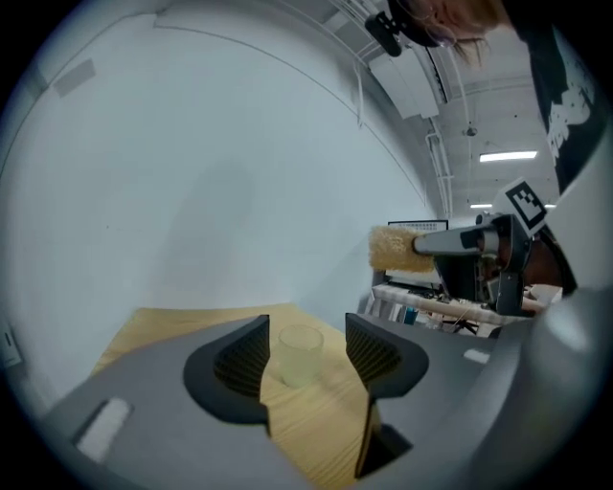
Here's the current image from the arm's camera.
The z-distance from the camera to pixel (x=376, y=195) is 44in.
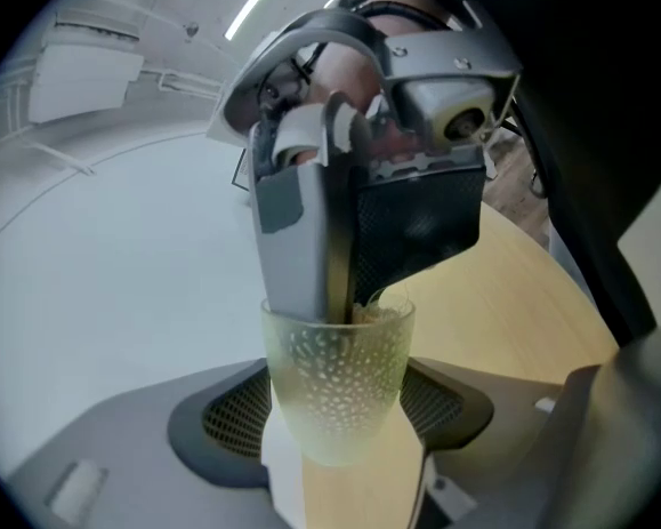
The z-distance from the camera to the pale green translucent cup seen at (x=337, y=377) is 2in.
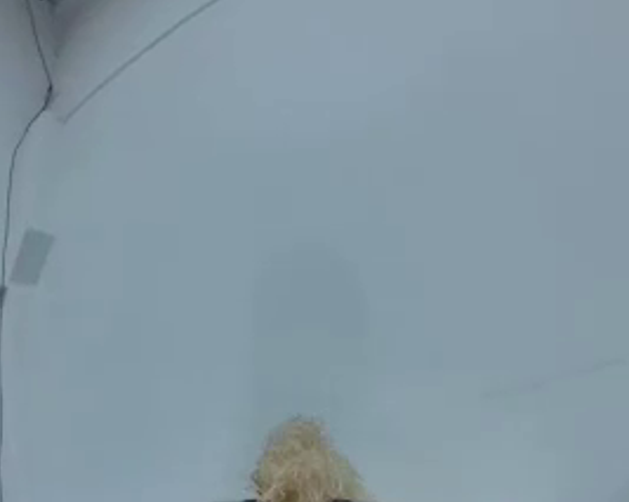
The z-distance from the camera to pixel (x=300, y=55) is 32in.
